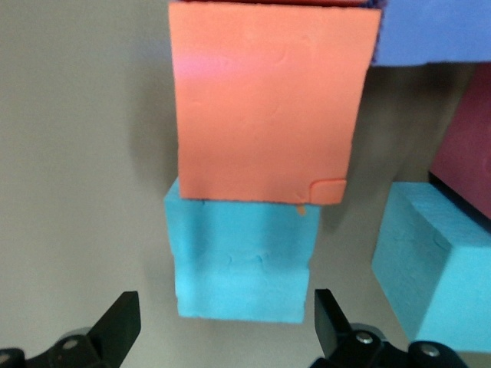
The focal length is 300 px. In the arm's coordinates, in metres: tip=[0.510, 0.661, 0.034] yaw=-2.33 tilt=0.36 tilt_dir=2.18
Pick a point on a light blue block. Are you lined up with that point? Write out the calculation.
Light blue block: at (242, 253)
Going straight down, the gripper lands at: (234, 252)
Error right in the picture ~ 0.011 m
Error up in the picture ~ 0.049 m
Picture right, in the arm's axes = (cos(yaw), sin(yaw)) = (cos(-2.33), sin(-2.33)) = (-0.688, -0.725)
Picture up, in the arm's axes = (-sin(yaw), cos(yaw)) = (0.725, -0.688)
Move = error right * picture right + error up * picture up = 0.011 * (-0.688, -0.725) + 0.049 * (0.725, -0.688) = (0.028, -0.042) m
New position = tip + move = (0.510, 0.661) + (0.028, -0.042) = (0.538, 0.619) m
Length of the move = sqrt(0.028**2 + (-0.042)**2) = 0.050 m
Lined up (within 0.02 m)? 0.050 >= 0.02, so no
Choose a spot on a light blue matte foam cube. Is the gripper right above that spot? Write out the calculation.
Light blue matte foam cube: at (428, 31)
Going straight down, the gripper lands at: (234, 252)
Error right in the picture ~ 0.064 m
Error up in the picture ~ 0.128 m
Picture right, in the arm's axes = (cos(yaw), sin(yaw)) = (cos(-2.33), sin(-2.33)) = (-0.688, -0.725)
Picture up, in the arm's axes = (-sin(yaw), cos(yaw)) = (0.725, -0.688)
Move = error right * picture right + error up * picture up = 0.064 * (-0.688, -0.725) + 0.128 * (0.725, -0.688) = (0.049, -0.134) m
New position = tip + move = (0.510, 0.661) + (0.049, -0.134) = (0.559, 0.527) m
Length of the move = sqrt(0.049**2 + (-0.134)**2) = 0.143 m
Lined up (within 0.02 m)? 0.143 >= 0.02, so no
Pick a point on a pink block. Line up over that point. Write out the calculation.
Pink block: at (461, 165)
Going straight down, the gripper lands at: (234, 252)
Error right in the picture ~ 0.114 m
Error up in the picture ~ 0.071 m
Picture right, in the arm's axes = (cos(yaw), sin(yaw)) = (cos(-2.33), sin(-2.33)) = (-0.688, -0.725)
Picture up, in the arm's axes = (-sin(yaw), cos(yaw)) = (0.725, -0.688)
Move = error right * picture right + error up * picture up = 0.114 * (-0.688, -0.725) + 0.071 * (0.725, -0.688) = (-0.027, -0.131) m
New position = tip + move = (0.510, 0.661) + (-0.027, -0.131) = (0.483, 0.530) m
Length of the move = sqrt((-0.027)**2 + (-0.131)**2) = 0.134 m
Already lined up (within 0.02 m)? 0.134 >= 0.02, so no
